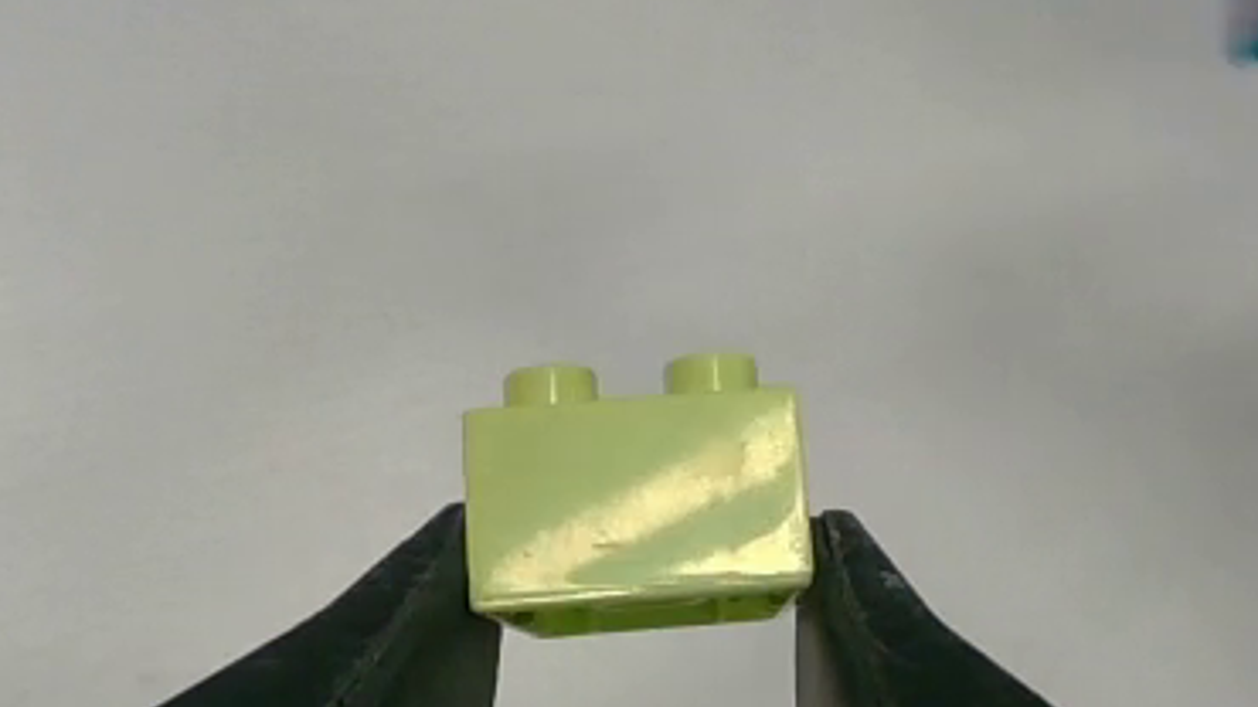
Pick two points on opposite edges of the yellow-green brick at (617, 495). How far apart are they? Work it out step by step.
Actual size: about 3.0 cm
Edges: (467, 506), (803, 483)
Apparent size = sqrt((803 - 467)^2 + (506 - 483)^2) = 337 px
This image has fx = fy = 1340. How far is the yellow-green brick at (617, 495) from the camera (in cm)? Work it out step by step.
Depth = focal length * actual size / apparent size = 1340 * 3.0 / 337 = 11.9 cm
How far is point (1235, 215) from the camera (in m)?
0.507
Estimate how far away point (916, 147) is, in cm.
44.6
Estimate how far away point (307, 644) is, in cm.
10.2
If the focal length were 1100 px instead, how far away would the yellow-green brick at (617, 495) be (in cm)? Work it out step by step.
Depth = focal length * actual size / apparent size = 1100 * 3.0 / 337 = 9.8 cm
